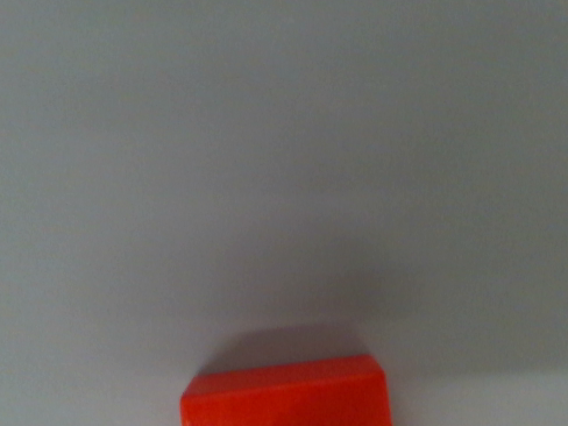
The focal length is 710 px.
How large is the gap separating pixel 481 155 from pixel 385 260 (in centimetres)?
3.4

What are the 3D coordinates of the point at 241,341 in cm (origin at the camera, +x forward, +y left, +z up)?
(17.3, 1.0, -3.2)

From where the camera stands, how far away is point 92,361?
0.566 ft

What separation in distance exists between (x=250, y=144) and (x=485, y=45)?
0.201 feet

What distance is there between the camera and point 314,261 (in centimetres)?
17.3

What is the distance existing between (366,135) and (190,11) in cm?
5.1

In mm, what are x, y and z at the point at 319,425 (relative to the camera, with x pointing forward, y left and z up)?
(149, -8, -45)

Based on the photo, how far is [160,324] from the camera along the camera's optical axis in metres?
0.17

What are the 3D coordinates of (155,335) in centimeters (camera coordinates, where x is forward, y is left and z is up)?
(17.3, 3.1, -3.0)

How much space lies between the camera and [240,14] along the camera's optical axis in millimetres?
173

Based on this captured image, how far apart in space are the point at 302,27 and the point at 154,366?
9.0cm

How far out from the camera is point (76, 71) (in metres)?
0.17

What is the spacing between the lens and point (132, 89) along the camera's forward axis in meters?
0.17

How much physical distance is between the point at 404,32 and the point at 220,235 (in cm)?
6.6

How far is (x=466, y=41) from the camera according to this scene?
174 mm

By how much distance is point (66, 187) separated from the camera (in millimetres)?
172

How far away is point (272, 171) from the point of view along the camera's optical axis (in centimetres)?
17.3

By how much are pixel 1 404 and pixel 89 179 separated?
2.30 inches
